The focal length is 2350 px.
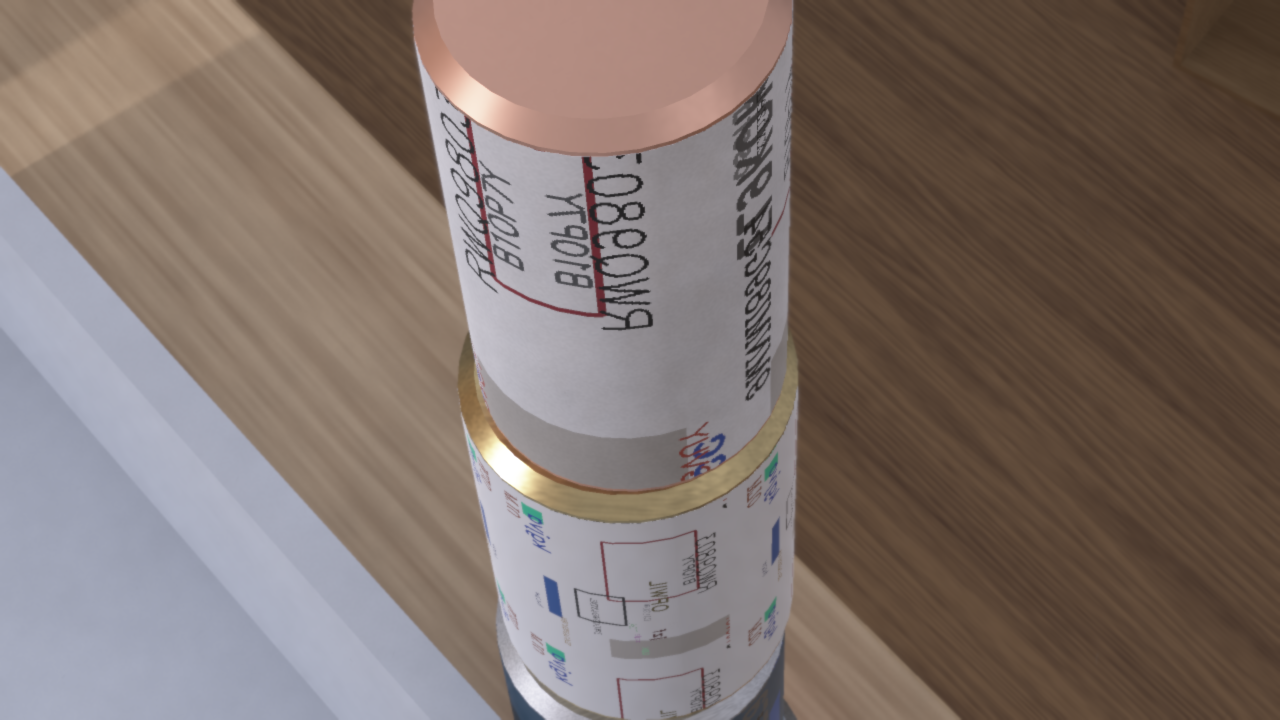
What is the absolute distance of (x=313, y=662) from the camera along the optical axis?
71.2cm

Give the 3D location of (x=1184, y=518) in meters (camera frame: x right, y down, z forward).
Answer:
(0.409, 0.119, 1.767)

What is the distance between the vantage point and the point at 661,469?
479 millimetres

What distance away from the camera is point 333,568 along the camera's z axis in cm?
63.7

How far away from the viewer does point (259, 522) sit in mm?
645

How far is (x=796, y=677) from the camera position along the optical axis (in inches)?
29.30

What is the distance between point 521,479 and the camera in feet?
1.626

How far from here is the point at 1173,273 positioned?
6.191 ft

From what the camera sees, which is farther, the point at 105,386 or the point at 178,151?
the point at 178,151

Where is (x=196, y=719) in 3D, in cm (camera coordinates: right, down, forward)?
(-14.0, 11.3, 74.2)

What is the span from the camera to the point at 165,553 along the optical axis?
77.5cm

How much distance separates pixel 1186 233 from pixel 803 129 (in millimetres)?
327

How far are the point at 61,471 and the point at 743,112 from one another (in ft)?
1.498

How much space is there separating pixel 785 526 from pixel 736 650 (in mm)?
38

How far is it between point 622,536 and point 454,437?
30.7 centimetres

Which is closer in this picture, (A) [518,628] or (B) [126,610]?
(A) [518,628]

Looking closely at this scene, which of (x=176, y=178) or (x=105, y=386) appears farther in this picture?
(x=176, y=178)
